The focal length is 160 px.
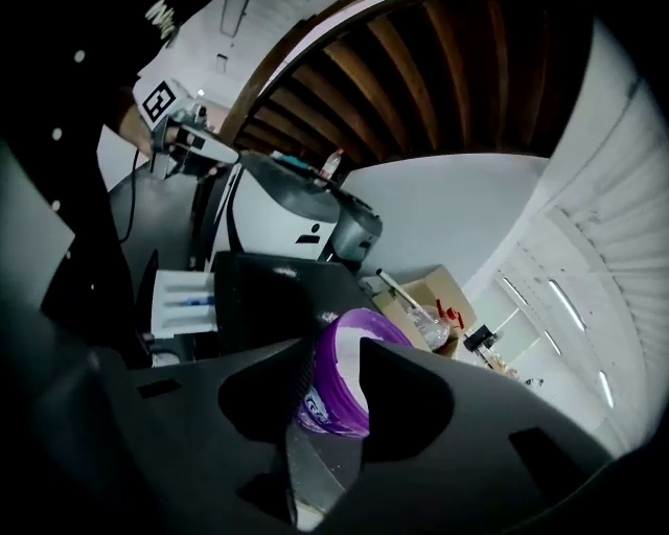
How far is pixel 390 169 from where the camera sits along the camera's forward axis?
4.759ft

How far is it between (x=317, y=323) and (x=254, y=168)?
1.997 ft

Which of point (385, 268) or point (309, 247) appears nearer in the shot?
point (309, 247)

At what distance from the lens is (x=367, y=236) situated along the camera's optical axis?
1234mm

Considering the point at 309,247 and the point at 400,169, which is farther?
the point at 400,169

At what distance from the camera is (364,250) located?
4.418 ft

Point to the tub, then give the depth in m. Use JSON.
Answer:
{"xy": [340, 381], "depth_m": 0.122}

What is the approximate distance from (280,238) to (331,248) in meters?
0.63

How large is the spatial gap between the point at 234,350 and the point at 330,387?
0.18m

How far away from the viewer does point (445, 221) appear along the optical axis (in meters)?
1.19

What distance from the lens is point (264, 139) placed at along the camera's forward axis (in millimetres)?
1323

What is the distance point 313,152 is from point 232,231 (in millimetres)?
1502

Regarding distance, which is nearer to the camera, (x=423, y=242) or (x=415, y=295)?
(x=415, y=295)

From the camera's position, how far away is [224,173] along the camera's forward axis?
2.055 feet

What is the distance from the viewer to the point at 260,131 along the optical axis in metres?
1.23

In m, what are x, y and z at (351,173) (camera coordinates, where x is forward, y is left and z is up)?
(1.757, -0.210, 1.094)

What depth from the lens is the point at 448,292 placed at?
3.664ft

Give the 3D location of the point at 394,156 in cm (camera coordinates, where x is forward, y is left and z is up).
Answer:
(138.0, -61.6, 110.8)
